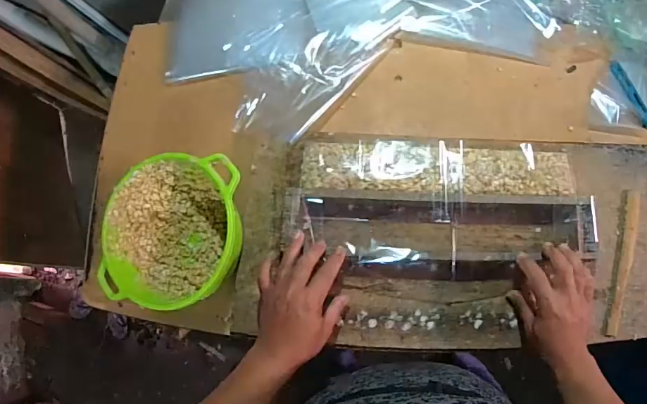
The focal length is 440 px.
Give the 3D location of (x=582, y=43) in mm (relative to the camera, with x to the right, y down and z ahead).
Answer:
(442, -266, 611)

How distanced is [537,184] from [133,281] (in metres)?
0.570

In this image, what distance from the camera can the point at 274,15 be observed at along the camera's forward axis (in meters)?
0.695

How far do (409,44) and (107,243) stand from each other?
55.6 centimetres

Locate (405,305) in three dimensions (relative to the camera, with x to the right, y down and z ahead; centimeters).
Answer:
(10.6, 13.9, 56.0)

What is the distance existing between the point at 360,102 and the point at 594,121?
0.383 m

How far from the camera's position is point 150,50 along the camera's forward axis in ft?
2.394

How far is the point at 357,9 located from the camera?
67.7 centimetres

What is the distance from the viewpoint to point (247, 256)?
60.4 cm

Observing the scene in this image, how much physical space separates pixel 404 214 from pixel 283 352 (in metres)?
0.251

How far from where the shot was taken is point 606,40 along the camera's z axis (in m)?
0.604

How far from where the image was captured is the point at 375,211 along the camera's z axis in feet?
1.931

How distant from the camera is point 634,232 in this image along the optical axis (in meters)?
0.523

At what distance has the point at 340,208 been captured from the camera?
1.944ft

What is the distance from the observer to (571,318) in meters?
0.443

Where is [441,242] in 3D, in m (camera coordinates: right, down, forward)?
(0.155, 0.055, 0.559)
